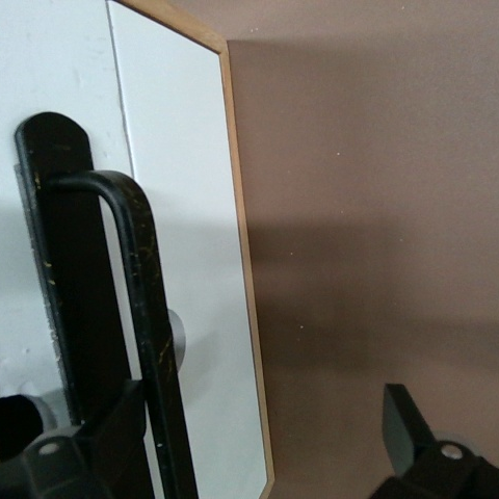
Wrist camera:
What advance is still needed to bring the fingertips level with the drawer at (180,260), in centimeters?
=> 6.0 cm
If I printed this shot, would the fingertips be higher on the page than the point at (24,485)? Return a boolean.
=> true
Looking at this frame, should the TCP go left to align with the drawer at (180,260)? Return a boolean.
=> true
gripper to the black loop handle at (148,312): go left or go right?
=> left
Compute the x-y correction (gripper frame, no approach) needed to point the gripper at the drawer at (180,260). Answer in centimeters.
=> 5.0 cm to the left; 5.4 cm up
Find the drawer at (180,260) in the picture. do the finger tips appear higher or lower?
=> lower
